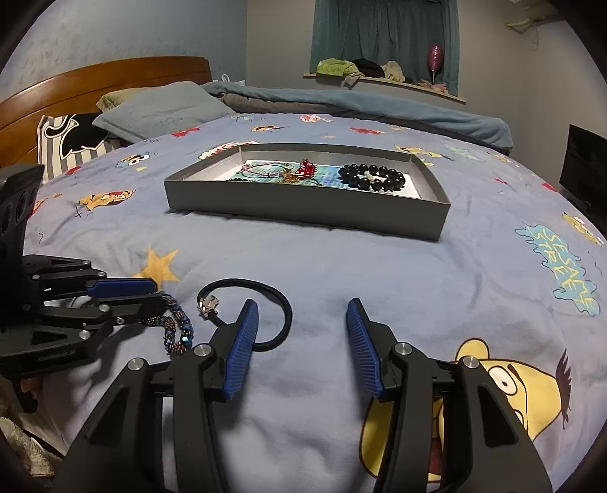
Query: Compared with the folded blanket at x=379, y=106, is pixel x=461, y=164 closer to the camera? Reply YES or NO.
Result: YES
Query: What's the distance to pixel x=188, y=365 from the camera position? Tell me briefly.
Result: I'd say 0.07 meters.
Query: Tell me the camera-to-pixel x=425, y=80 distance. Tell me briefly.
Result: About 1.85 meters.
